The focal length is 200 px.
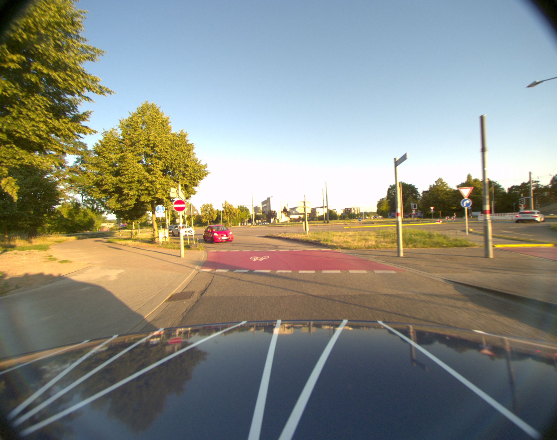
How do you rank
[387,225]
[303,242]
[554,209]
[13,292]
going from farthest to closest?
[554,209], [387,225], [303,242], [13,292]

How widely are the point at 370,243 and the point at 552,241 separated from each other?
360 inches

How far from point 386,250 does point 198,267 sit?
830 centimetres

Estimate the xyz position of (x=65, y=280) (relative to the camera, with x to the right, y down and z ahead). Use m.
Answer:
(-6.98, 1.91, 6.37)

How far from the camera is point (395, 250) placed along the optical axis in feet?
29.3

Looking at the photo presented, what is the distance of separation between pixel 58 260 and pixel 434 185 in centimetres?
8436

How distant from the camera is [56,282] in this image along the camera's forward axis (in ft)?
21.7

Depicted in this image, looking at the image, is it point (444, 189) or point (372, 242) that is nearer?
point (372, 242)

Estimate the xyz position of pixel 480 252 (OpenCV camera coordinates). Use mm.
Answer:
(8045, 1211, 7817)

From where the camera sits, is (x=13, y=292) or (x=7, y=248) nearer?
(x=13, y=292)

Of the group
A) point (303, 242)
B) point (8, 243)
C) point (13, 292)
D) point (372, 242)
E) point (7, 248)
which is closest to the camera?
point (13, 292)

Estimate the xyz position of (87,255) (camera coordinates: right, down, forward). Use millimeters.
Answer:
(-11536, 2011, 11760)

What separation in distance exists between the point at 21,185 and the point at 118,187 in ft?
40.4

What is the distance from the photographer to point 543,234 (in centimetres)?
1297

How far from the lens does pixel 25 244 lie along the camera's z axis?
59.7ft

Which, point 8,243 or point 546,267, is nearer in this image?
point 546,267

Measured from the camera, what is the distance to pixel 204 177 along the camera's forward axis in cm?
1789

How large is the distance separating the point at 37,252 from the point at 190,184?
12.0 metres

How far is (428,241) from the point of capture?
1007 centimetres

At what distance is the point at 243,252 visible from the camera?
11.0m

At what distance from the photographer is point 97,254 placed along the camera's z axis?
12.1m

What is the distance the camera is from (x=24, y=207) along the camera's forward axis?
60.9 feet

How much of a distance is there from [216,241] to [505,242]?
17283 millimetres
